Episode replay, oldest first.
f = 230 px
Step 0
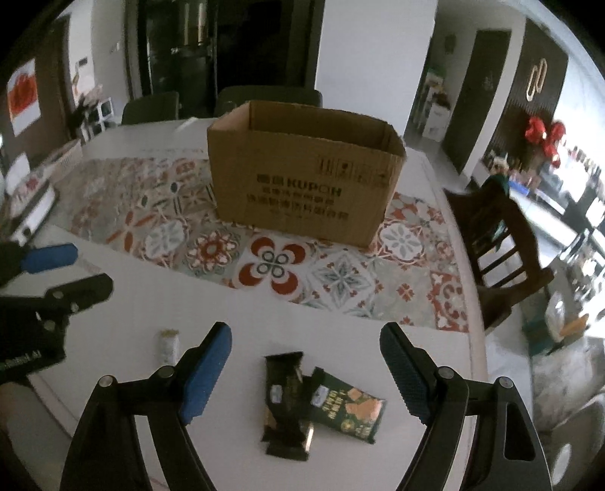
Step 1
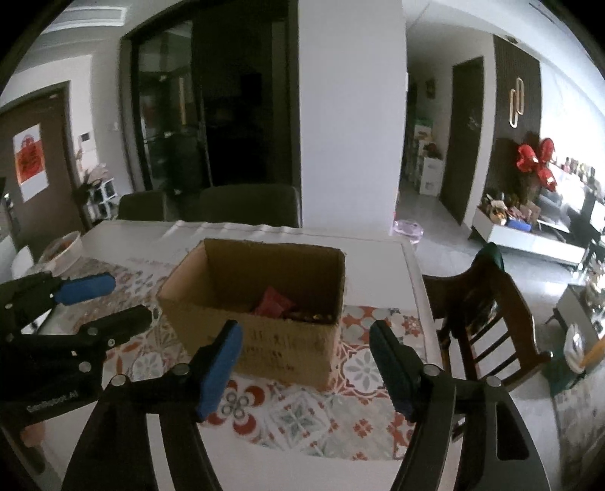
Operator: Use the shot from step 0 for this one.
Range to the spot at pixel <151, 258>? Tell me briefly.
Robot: Close to 29.0 cm.
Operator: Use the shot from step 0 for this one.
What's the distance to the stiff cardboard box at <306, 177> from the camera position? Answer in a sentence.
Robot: That's 25.7 cm.
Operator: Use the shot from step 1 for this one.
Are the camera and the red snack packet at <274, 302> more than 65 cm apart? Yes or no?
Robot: no
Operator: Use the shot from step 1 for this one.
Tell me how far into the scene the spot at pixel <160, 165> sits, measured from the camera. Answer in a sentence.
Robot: It's 160.6 cm away.
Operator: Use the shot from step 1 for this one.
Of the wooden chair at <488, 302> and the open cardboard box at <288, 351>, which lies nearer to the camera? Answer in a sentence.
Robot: It looks like the open cardboard box is nearer.
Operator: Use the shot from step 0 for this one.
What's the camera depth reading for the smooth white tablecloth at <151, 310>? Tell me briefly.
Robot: Roughly 24.3 cm.
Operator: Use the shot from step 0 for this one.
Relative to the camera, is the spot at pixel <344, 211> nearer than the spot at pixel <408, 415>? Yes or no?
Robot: no
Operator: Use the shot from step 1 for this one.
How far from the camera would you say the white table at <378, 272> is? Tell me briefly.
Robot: 52.9 cm or so.
